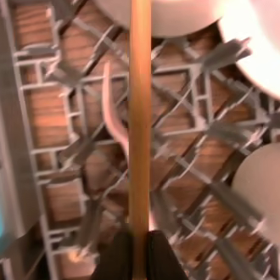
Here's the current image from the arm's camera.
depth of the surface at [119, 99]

approx. 22.5 centimetres

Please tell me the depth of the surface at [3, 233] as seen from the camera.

approx. 18.2 centimetres

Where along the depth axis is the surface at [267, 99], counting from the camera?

approx. 22.6 centimetres

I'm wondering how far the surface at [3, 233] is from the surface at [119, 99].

approx. 12.9 centimetres

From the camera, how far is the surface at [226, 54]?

approx. 16.4 centimetres

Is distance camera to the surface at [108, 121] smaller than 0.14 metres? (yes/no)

no

